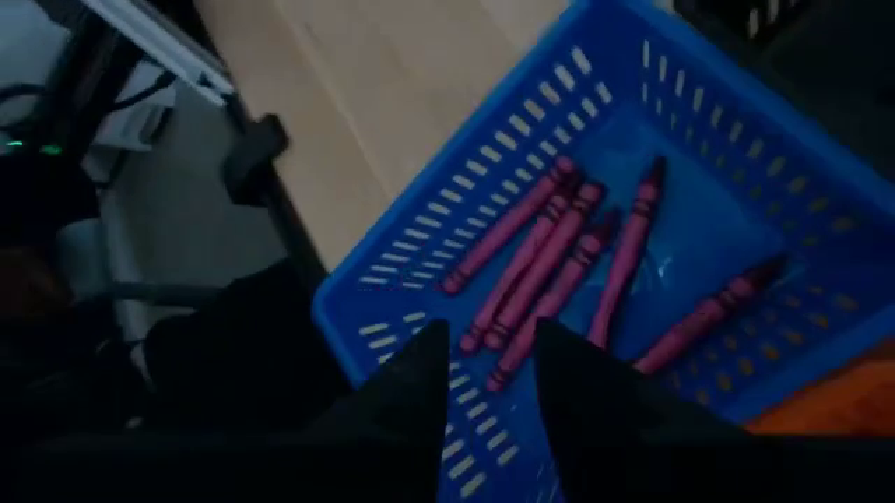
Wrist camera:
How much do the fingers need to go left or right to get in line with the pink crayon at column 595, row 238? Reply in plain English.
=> Roughly 0.045 m to the right for the pink crayon at column 595, row 238.
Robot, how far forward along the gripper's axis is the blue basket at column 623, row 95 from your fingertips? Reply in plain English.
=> 0.083 m along the approach axis.
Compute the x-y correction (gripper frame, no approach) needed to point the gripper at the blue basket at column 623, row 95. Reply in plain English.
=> The alignment correction needed for the blue basket at column 623, row 95 in the gripper's own frame is 0.052 m to the right and 0.051 m up.
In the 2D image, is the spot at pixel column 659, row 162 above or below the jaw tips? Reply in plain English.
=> The spot at pixel column 659, row 162 appears above the jaw tips in the 2D image.
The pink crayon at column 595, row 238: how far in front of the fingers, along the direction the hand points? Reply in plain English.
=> 0.072 m forward.
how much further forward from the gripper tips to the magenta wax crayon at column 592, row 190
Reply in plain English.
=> Something like 0.077 m.
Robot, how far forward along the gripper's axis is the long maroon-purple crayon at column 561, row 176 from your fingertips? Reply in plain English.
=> Estimated 0.084 m.
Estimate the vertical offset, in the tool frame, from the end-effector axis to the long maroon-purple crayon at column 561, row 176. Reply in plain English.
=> The TCP, moving up or down in the gripper's own frame to center on the long maroon-purple crayon at column 561, row 176, needs to go 0.021 m up.
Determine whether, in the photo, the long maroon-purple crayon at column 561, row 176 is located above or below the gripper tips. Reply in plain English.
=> The long maroon-purple crayon at column 561, row 176 appears above the gripper tips in the photo.
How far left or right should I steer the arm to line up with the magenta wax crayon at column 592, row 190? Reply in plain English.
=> 0.043 m to the right, approximately.
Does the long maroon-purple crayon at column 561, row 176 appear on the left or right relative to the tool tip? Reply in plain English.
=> Right for the long maroon-purple crayon at column 561, row 176.
